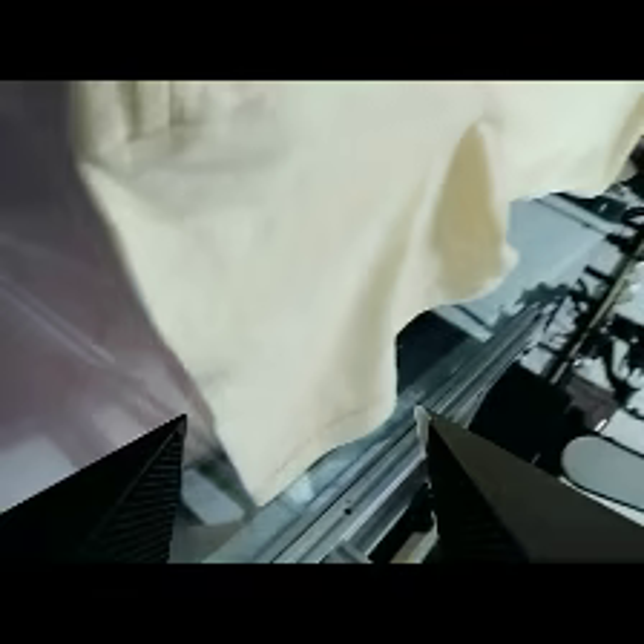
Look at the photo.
am i right that the spot at pixel (602, 421) is further from camera than the spot at pixel (628, 495)
Answer yes or no.
=> Yes.
For my depth test, please say which of the spot at pixel (415, 444) and the spot at pixel (484, 406) is the farther object.
=> spot at pixel (484, 406)
The spot at pixel (562, 458) is less than 50 cm from camera, true? Answer yes or no.
=> No.
What distance is the spot at pixel (415, 455) from the camera at? [centimetres] Just the number.
=> 55.1
Estimate how far from the lens the spot at pixel (406, 429) is. [centimetres] Just the number.
=> 56.4
